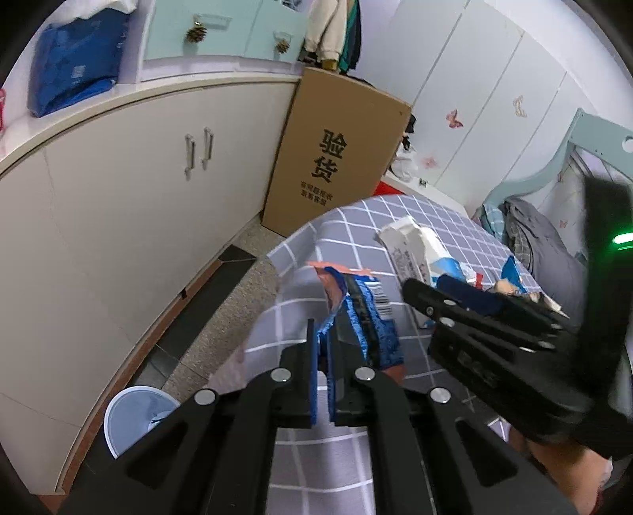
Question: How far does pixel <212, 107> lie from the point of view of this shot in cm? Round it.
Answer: 48 centimetres

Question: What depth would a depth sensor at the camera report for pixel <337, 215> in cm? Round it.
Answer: 27 centimetres

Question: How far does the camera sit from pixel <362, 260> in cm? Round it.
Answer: 23 centimetres

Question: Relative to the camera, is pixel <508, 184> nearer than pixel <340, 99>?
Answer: No

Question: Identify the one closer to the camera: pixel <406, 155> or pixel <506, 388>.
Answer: Pixel <506, 388>

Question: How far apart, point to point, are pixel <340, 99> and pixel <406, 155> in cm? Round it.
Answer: 64 centimetres

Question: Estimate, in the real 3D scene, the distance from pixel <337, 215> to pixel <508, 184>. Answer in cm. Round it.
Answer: 169 centimetres

